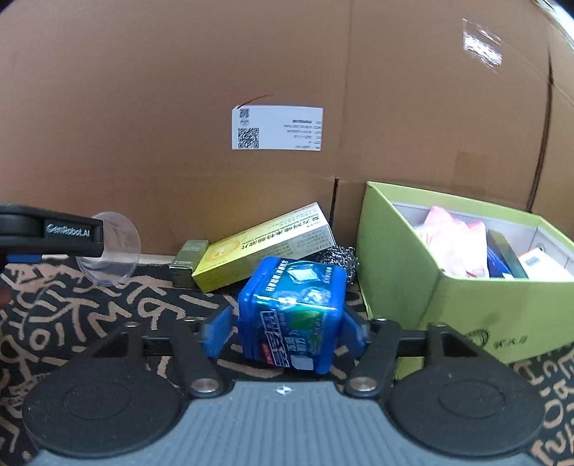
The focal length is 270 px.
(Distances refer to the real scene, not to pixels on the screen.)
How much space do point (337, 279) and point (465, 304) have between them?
0.069 meters

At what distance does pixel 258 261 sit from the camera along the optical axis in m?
0.214

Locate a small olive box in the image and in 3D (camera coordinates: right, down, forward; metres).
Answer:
[189, 260], at (-0.086, 0.015, 0.228)

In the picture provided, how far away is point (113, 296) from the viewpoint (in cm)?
19.5

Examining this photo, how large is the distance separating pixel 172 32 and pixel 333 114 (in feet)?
0.568

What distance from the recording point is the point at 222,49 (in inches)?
7.25

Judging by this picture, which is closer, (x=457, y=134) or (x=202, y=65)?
(x=202, y=65)

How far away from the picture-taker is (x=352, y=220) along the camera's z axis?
26.9 cm

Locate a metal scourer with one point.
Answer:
[339, 258]

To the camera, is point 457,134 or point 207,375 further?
point 457,134

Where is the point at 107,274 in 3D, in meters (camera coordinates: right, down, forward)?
(-0.172, 0.029, 0.217)

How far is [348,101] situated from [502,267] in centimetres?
20.7

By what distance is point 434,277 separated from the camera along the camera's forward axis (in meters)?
0.114

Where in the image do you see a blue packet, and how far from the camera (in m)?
(293, 315), 0.118 m

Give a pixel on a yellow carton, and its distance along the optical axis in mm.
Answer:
(265,247), 207 mm

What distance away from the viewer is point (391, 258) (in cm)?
17.1

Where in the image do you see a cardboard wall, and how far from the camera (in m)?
[287,72], 0.199 m

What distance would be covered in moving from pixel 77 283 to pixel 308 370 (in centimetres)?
22.3

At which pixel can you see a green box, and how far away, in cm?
(397, 271), 16.1 cm

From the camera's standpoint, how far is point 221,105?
20.9 centimetres

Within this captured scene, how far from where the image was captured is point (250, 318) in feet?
0.408

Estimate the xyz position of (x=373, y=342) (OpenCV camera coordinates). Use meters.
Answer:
(0.029, 0.032, 0.079)

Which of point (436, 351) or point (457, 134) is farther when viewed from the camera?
point (457, 134)
